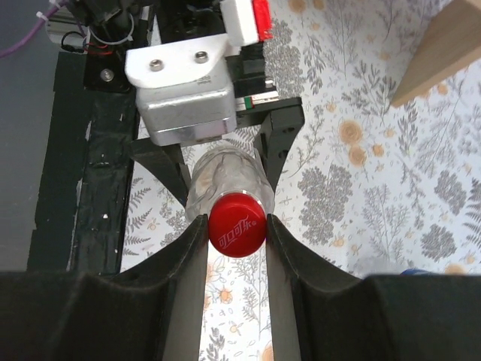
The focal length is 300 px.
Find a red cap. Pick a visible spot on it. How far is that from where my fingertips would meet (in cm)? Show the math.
Where the fingertips would meet: pixel (238, 221), depth: about 14.9 cm
Red cap: pixel (237, 223), depth: about 14.2 cm
Ahead = object depth - fingertip depth = 14.2 - 14.9 = -0.7 cm
Right of the fingertips: about 0.0 cm
Down from the fingertips: about 0.0 cm
Total distance = sqrt(ahead^2 + right^2 + down^2) = sqrt((-0.7)^2 + 0.0^2 + 0.0^2) = 0.7 cm
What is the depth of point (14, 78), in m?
0.434
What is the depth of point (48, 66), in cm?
44.2
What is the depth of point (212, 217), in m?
0.142
